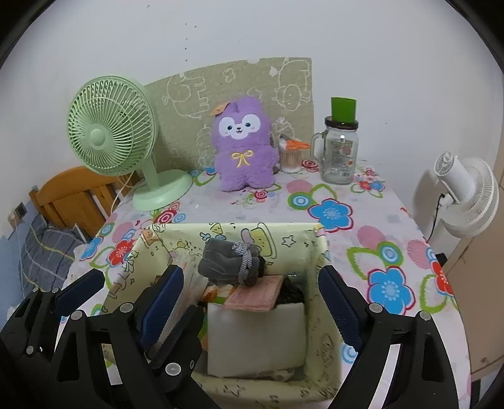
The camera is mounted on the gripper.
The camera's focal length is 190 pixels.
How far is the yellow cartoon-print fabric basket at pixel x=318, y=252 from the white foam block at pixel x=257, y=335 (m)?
0.088
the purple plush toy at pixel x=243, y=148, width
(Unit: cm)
12.5
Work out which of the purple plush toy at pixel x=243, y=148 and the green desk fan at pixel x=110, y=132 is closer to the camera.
green desk fan
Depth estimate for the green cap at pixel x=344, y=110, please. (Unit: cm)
29.7
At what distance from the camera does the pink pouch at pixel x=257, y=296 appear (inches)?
6.2
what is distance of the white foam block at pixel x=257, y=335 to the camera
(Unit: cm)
13.9
